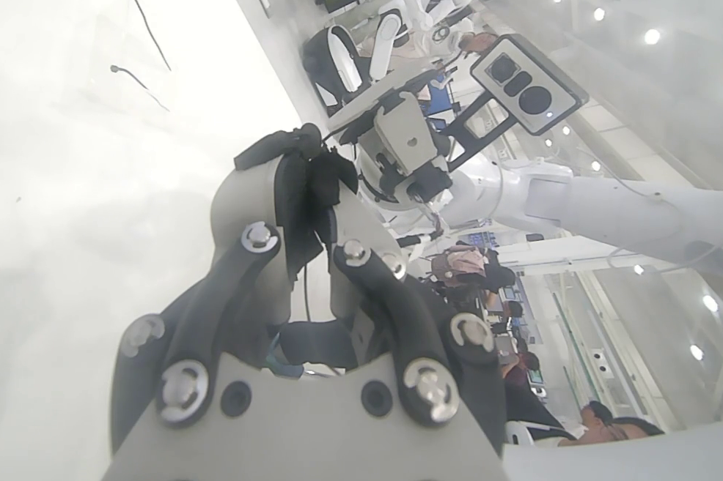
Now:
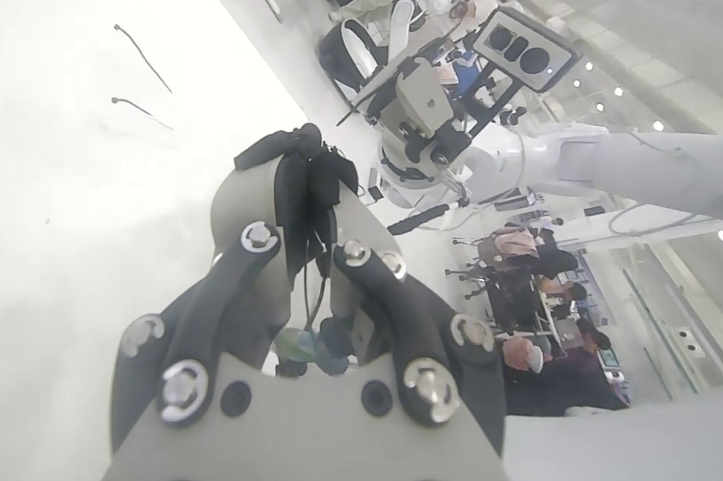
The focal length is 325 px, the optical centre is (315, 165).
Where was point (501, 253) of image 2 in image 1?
[452, 270]
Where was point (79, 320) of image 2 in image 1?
[50, 316]
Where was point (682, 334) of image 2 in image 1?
[596, 355]
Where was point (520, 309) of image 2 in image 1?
hidden
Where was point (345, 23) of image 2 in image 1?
[331, 29]
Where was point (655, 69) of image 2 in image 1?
[599, 115]
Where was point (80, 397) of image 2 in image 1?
[43, 409]
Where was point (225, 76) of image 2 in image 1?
[225, 62]
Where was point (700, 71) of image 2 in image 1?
[635, 121]
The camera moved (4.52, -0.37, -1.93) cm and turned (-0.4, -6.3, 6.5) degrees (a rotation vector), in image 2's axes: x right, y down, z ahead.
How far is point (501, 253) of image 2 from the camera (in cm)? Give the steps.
Match in image 1: (452, 270)
Lens distortion: small
Without the rotation = (452, 270) rotated by (0.4, 6.3, -6.5) degrees = (508, 254)
Parallax in x = 508 - 501 = 7 px, too small to triangulate
Depth ≈ 349.9 cm
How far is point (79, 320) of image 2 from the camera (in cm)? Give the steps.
Match in image 1: (50, 316)
Lens distortion: small
Without the rotation = (50, 316) rotated by (0.4, 6.3, -6.5) degrees = (122, 327)
Parallax in x = 122 - 79 = 43 px
Pixels from centre = 122 - 315 = -193 px
Depth = (focal length · move right - pixels from centre · move ahead) / parallax = (325 · 4.52 - (-193) · (-1.93)) / 43 = (1469 - 372.49) / 43 = 1096.51 / 43 = 25.5 cm
